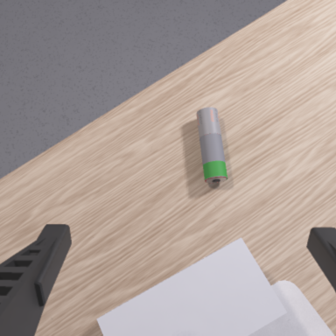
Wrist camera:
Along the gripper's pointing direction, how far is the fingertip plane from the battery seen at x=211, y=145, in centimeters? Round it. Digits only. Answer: 16
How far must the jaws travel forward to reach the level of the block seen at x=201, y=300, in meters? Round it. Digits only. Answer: 0.05
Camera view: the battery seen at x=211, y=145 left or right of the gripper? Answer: right
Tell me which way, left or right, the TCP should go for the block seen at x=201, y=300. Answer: right
